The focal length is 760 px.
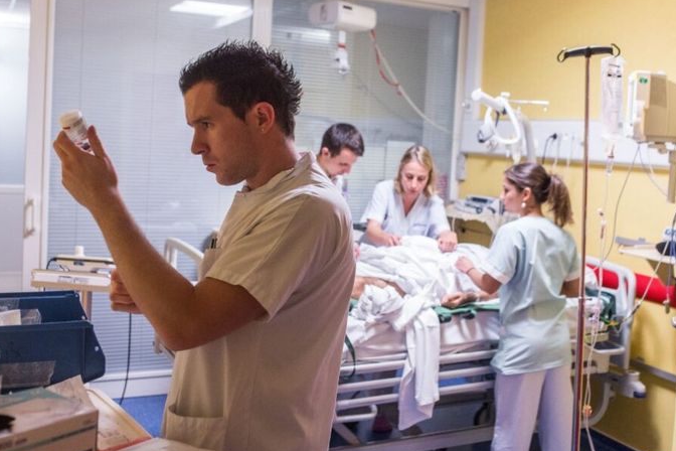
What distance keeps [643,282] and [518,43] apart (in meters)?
1.57

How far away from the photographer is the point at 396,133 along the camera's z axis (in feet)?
15.2

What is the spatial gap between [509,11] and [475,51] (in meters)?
0.34

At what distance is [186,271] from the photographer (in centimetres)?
409

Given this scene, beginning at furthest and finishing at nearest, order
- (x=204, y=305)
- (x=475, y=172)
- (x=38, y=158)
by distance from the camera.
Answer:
1. (x=475, y=172)
2. (x=38, y=158)
3. (x=204, y=305)

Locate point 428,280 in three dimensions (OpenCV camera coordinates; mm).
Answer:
(380, 232, 3219)

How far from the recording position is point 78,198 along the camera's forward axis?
1.20 metres

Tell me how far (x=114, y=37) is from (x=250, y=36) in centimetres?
73

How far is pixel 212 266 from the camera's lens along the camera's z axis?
4.12ft

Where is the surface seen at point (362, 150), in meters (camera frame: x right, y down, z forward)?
(0.11, -0.35, 3.55)

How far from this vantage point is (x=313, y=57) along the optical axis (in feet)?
14.1

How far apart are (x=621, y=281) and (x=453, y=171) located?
1.55 metres

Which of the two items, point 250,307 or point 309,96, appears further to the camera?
point 309,96

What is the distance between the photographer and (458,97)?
4.75 meters

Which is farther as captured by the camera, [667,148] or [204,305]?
[667,148]

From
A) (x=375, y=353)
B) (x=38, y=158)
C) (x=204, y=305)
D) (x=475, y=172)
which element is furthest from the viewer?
(x=475, y=172)

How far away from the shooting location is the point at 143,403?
3.94 metres

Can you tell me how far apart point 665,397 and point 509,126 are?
1.64m

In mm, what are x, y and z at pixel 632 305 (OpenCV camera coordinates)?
(1317, 358, 3412)

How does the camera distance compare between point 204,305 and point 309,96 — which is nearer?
point 204,305

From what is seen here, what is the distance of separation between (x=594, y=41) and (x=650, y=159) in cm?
74

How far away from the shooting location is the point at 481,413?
3560 millimetres

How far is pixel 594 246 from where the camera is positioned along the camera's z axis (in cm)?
380
